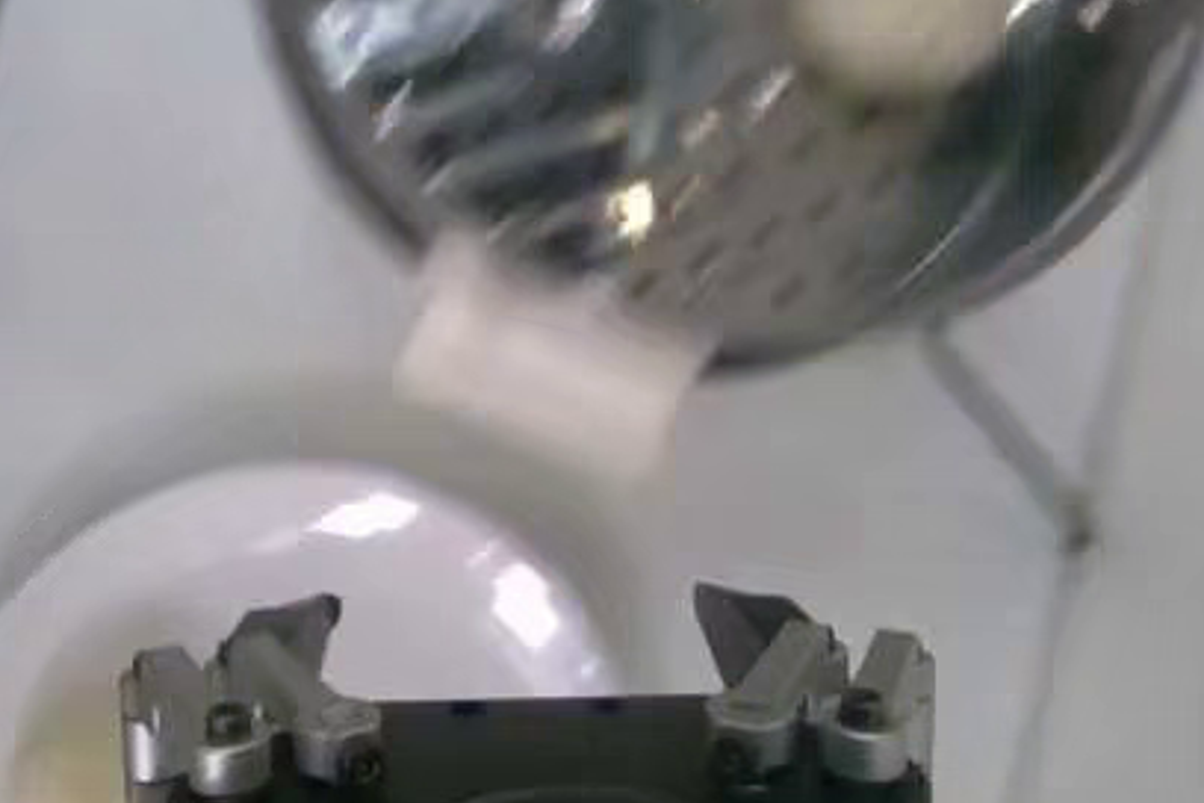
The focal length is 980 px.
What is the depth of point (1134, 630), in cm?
47.7
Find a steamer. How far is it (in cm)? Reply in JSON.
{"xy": [724, 51], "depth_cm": 33.8}
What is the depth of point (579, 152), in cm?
33.1
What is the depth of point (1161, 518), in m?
0.483
